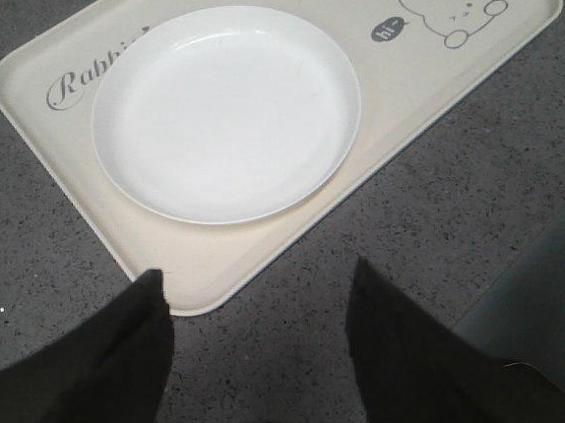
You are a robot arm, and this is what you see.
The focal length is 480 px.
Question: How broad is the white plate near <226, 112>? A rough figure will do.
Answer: 18 cm

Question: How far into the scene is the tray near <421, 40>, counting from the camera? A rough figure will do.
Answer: 37 cm

